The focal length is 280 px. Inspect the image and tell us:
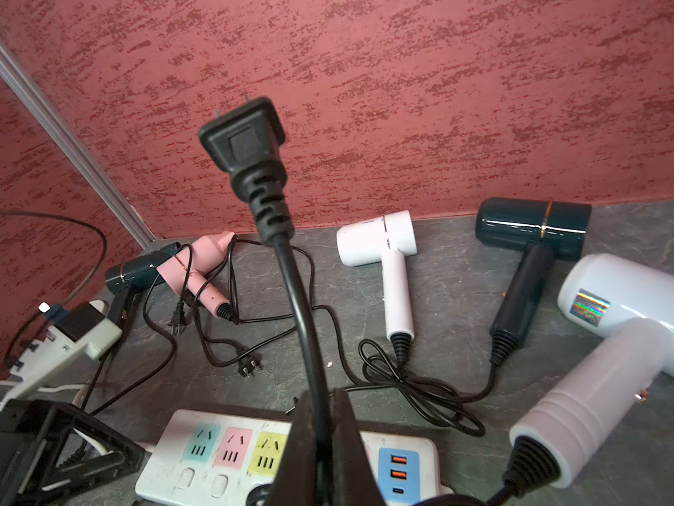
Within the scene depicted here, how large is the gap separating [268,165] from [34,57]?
2.819 ft

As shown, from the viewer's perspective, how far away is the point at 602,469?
23.5 cm

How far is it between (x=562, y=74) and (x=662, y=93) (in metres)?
0.115

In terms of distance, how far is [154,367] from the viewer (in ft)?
1.470

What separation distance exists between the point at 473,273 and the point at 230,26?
499mm

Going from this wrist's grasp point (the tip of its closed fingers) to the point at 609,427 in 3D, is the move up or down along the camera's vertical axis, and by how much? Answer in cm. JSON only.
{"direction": "down", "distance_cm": 6.6}

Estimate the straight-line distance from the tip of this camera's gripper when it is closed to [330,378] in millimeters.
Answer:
273

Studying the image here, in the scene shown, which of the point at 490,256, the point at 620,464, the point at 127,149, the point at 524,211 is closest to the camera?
the point at 620,464

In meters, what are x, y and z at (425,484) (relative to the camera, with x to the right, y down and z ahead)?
(0.070, 0.173, 0.233)

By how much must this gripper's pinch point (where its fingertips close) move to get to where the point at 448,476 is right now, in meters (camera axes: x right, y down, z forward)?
(0.101, 0.135, 0.161)

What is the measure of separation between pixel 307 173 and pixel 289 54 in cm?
18.9

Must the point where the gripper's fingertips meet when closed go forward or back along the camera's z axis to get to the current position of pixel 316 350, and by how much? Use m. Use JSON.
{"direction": "back", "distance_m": 0.018}

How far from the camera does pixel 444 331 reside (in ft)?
1.166

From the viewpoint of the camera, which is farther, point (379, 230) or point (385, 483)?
point (379, 230)

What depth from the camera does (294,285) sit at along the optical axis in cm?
7.8

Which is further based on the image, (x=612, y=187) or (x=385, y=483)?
(x=612, y=187)

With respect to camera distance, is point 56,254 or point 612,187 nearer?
point 612,187

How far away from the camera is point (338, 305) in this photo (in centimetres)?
43.5

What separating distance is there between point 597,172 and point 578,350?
0.275 meters

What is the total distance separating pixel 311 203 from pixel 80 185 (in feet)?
2.026

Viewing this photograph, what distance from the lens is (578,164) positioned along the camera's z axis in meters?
0.426

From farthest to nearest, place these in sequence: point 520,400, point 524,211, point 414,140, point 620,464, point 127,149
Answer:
point 127,149
point 414,140
point 524,211
point 520,400
point 620,464

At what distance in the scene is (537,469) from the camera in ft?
0.614

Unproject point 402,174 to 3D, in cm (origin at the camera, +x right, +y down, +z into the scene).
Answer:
(11.5, -13.0, 50.6)

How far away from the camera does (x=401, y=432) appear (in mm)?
291

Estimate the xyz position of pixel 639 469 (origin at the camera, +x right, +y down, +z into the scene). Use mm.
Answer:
(232, 155, 230)

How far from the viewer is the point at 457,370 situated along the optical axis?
12.54 inches
